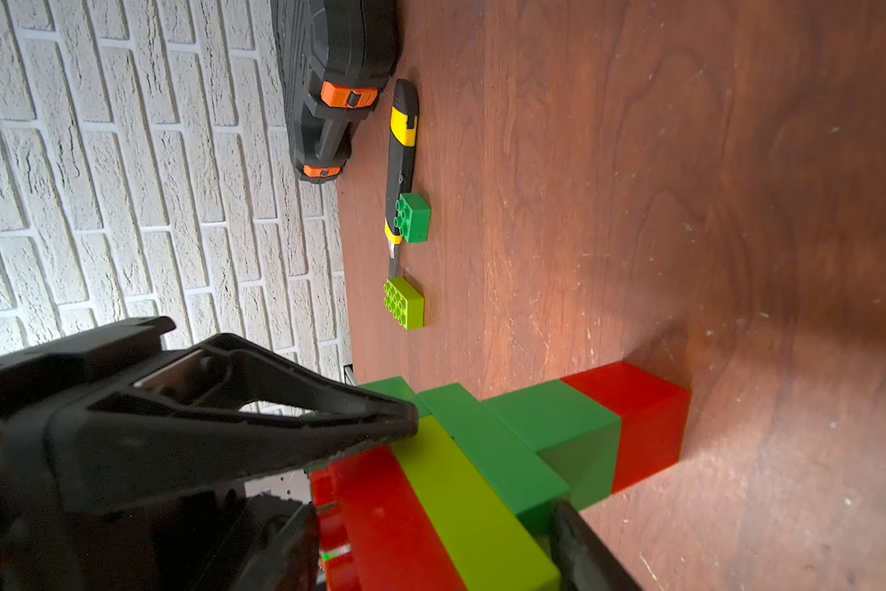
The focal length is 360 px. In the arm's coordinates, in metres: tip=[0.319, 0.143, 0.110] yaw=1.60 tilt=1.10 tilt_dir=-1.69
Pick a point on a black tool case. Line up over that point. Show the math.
Black tool case: at (335, 73)
Where the gripper would land: (581, 461)
Gap right in the image ≈ -0.314 m
Gap up in the image ≈ 0.166 m
Image right, in the arm's axes = (cos(yaw), sin(yaw)) = (cos(1.60), sin(1.60)) = (-0.029, 1.000)
Image up, in the arm's axes = (-sin(yaw), cos(yaw)) = (-1.000, -0.029)
Move = gap right · image right + gap up · image up = -0.314 · (-0.029, 1.000) + 0.166 · (-1.000, -0.029) = (-0.157, -0.319) m
Target = tip + move = (0.319, 0.143) + (-0.157, -0.319) = (0.162, -0.176) m
Distance to move = √((-0.157)² + (-0.319)²) = 0.356 m
Lined up before moving (within 0.02 m)? 0.356 ≥ 0.02, so no
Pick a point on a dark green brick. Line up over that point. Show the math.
Dark green brick: at (414, 217)
Where the gripper would land: (581, 461)
Gap right in the image ≈ -0.234 m
Gap up in the image ≈ 0.054 m
Image right, in the arm's axes = (cos(yaw), sin(yaw)) = (cos(1.60), sin(1.60)) = (-0.029, 1.000)
Image up, in the arm's axes = (-sin(yaw), cos(yaw)) = (-1.000, -0.029)
Move = gap right · image right + gap up · image up = -0.234 · (-0.029, 1.000) + 0.054 · (-1.000, -0.029) = (-0.047, -0.236) m
Target = tip + move = (0.319, 0.143) + (-0.047, -0.236) = (0.272, -0.093) m
Distance to move = √((-0.047)² + (-0.236)²) = 0.241 m
Lined up before moving (within 0.02 m)? 0.241 ≥ 0.02, so no
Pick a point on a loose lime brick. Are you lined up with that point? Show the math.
Loose lime brick: at (406, 303)
Where the gripper would land: (581, 461)
Gap right in the image ≈ -0.259 m
Gap up in the image ≈ -0.026 m (measured parallel to the ground, though from here the point appears above the landing spot)
Image right, in the arm's axes = (cos(yaw), sin(yaw)) = (cos(1.60), sin(1.60)) = (-0.029, 1.000)
Image up, in the arm's axes = (-sin(yaw), cos(yaw)) = (-1.000, -0.029)
Move = gap right · image right + gap up · image up = -0.259 · (-0.029, 1.000) + (-0.026) · (-1.000, -0.029) = (0.034, -0.258) m
Target = tip + move = (0.319, 0.143) + (0.034, -0.258) = (0.353, -0.115) m
Distance to move = √(0.034² + (-0.258)²) = 0.260 m
Lined up (within 0.02 m)? 0.260 ≥ 0.02, so no
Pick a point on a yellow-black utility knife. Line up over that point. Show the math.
Yellow-black utility knife: at (402, 151)
Where the gripper would land: (581, 461)
Gap right in the image ≈ -0.262 m
Gap up in the image ≈ 0.105 m
Image right, in the arm's axes = (cos(yaw), sin(yaw)) = (cos(1.60), sin(1.60)) = (-0.029, 1.000)
Image up, in the arm's axes = (-sin(yaw), cos(yaw)) = (-1.000, -0.029)
Move = gap right · image right + gap up · image up = -0.262 · (-0.029, 1.000) + 0.105 · (-1.000, -0.029) = (-0.097, -0.265) m
Target = tip + move = (0.319, 0.143) + (-0.097, -0.265) = (0.222, -0.122) m
Distance to move = √((-0.097)² + (-0.265)²) = 0.282 m
Lined up before moving (within 0.02 m)? 0.282 ≥ 0.02, so no
